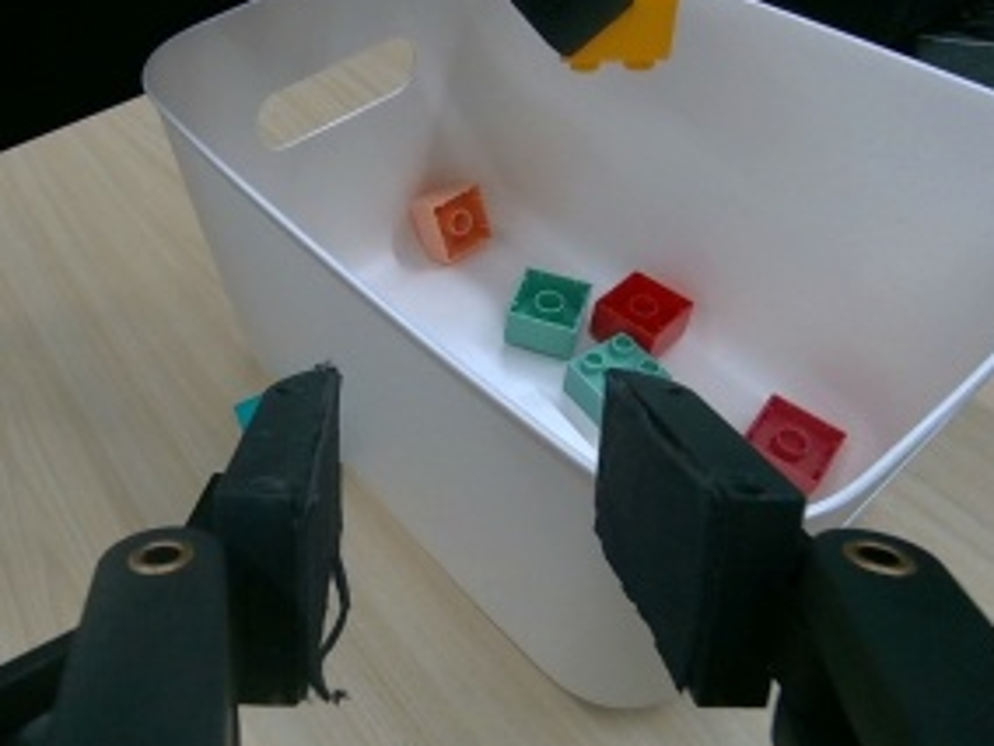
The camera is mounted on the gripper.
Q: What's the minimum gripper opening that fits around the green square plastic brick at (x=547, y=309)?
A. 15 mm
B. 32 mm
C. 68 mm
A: B
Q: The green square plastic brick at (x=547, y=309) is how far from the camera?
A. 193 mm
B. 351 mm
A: B
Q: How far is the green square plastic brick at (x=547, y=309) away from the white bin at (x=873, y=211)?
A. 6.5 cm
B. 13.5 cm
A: B
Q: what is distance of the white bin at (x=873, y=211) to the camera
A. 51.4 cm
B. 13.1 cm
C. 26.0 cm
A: C
